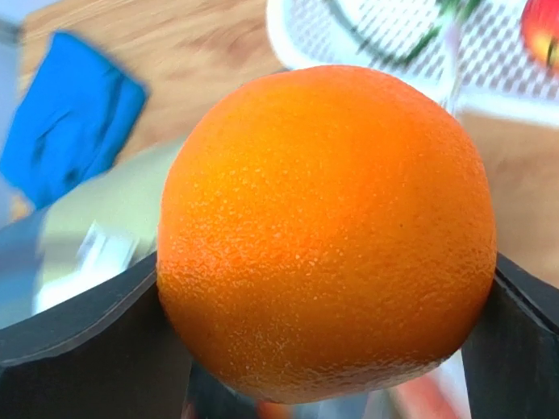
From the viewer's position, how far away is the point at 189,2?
62.8cm

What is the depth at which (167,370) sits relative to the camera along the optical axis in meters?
0.123

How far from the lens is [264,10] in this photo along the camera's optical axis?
56.4 cm

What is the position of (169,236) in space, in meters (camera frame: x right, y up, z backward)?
(-0.021, -0.005, -0.105)

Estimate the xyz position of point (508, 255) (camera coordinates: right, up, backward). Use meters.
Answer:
(0.187, -0.038, -0.410)

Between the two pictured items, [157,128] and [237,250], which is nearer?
[237,250]

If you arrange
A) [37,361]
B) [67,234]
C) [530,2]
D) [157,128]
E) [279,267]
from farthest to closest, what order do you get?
[157,128] → [67,234] → [530,2] → [279,267] → [37,361]

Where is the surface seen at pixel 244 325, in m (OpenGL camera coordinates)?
(-0.006, -0.021, -0.096)

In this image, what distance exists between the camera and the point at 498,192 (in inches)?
16.44

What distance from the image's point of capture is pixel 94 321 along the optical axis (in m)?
0.091

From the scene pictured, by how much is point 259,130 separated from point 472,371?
0.077 m

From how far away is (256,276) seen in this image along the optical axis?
9.3 centimetres

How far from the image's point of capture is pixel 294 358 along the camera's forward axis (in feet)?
0.314

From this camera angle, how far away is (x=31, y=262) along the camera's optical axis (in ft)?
1.623

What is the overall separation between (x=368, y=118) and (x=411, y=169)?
1.3 cm

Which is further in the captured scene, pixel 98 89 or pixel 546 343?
pixel 98 89

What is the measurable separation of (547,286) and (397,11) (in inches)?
16.62

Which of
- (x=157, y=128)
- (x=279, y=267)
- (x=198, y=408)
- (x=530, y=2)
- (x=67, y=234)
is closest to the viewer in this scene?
(x=279, y=267)

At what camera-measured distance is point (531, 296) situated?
0.312ft

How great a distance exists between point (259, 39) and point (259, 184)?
50.5 cm

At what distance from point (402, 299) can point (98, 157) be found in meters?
0.626

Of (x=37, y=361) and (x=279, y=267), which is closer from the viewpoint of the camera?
(x=37, y=361)
